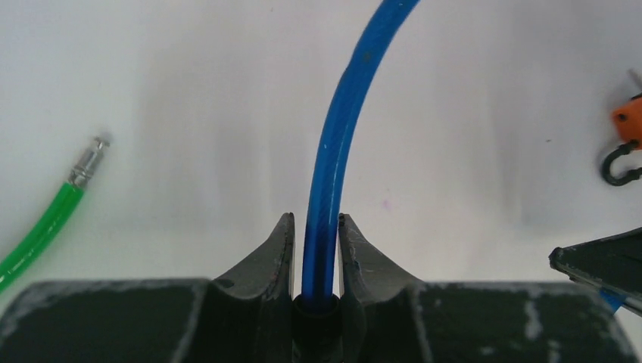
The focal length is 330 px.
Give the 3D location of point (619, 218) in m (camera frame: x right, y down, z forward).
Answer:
(0.268, 0.032, 0.291)

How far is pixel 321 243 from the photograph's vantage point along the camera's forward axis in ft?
0.38

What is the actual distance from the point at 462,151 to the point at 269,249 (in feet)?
0.71

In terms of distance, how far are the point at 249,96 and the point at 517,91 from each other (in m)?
0.23

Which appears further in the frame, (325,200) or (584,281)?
(584,281)

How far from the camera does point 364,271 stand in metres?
0.08

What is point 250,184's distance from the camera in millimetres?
230

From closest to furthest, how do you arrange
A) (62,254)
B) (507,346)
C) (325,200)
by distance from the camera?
(507,346)
(325,200)
(62,254)

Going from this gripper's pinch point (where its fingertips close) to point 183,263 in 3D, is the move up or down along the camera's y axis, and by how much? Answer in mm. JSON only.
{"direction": "down", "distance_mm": 36}

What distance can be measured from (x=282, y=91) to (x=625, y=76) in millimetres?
333

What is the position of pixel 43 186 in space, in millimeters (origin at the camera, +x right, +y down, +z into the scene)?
(-176, 2, 203)

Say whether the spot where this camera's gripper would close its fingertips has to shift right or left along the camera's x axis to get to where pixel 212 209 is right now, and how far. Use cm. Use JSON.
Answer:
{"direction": "left", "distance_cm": 7.4}

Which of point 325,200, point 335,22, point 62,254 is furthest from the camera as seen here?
point 335,22

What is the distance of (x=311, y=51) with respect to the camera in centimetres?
25.1

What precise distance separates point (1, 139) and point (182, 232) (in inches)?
4.89

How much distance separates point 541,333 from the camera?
3.2 centimetres

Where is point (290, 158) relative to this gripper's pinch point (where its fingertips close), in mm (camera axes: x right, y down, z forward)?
(-22, -35, 88)

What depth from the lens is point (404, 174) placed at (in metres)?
0.25

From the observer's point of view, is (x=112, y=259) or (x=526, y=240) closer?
(x=112, y=259)

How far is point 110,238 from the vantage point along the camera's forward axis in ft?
0.68

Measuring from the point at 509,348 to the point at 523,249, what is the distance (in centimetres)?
28.2

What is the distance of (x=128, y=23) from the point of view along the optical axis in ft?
0.74

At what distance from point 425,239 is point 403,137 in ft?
0.27

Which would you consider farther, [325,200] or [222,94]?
[222,94]

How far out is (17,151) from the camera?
203 millimetres

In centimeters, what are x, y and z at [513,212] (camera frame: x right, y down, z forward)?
(15.9, 2.5, 27.0)

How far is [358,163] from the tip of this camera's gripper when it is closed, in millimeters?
107
